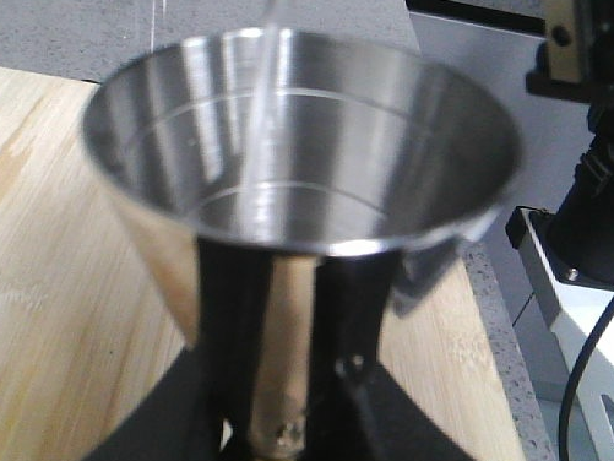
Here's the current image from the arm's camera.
Input: Is the spot at pixel column 141, row 37 nearer the camera than the spot at pixel column 315, row 394 is? Yes or no?
Output: no
Input: Which is farther out, the spot at pixel column 495, row 68 or the spot at pixel column 444, row 118?
Output: the spot at pixel column 495, row 68
Input: How far are the spot at pixel column 141, row 37 and the spot at pixel column 495, row 68 from each other?
Output: around 55.9 cm
Input: Quick one: the spot at pixel column 362, row 148 or the spot at pixel column 305, row 434, which is farther out from the camera?
Output: the spot at pixel column 362, row 148
Input: In this picture, how far from the camera is the spot at pixel column 338, row 168?
Output: around 13.5 cm
